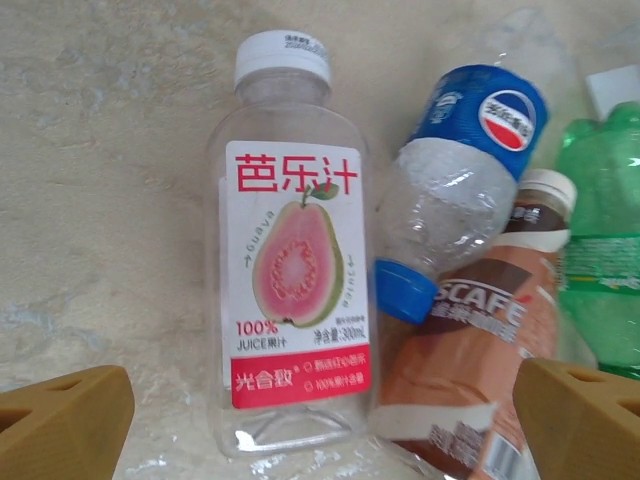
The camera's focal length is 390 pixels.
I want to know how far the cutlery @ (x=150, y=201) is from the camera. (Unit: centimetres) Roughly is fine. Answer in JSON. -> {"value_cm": null}
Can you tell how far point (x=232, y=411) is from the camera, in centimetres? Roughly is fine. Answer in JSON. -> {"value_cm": 13}
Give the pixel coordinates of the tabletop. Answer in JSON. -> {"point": [101, 150]}
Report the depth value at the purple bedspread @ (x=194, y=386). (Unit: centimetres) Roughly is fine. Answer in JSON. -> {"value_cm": null}
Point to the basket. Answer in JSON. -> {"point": null}
